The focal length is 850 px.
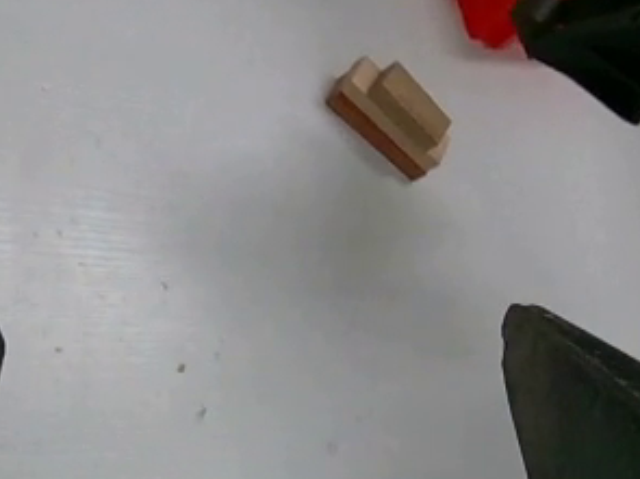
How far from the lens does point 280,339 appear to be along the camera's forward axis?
0.507m

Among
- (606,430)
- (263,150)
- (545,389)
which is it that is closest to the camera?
(606,430)

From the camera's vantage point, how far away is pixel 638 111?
0.473m

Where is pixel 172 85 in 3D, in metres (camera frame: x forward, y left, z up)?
(0.515, 0.091, 0.094)

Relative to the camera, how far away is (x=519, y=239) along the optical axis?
0.674 m

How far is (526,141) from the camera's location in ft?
2.365

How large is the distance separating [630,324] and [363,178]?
29.6 cm

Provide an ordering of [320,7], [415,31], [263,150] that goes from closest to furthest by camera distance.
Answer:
[263,150]
[320,7]
[415,31]

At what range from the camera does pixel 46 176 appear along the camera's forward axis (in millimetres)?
447

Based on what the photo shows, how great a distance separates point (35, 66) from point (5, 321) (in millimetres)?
146

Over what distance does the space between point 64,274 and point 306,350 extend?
0.513ft

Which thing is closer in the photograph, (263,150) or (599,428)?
(599,428)

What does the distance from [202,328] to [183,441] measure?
0.064 m

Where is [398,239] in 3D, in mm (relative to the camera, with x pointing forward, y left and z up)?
(592, -53, 0)

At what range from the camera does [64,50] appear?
47.6cm

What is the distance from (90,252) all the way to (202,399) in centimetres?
10.1

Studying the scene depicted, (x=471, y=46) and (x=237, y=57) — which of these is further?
(x=471, y=46)

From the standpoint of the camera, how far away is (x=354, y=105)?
58.1cm

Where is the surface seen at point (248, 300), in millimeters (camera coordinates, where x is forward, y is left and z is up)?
(501, 43, -36)

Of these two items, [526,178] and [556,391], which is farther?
[526,178]

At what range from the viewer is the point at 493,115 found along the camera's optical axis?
2.309 feet

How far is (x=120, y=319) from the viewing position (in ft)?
1.470

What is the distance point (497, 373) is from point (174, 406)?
260 millimetres
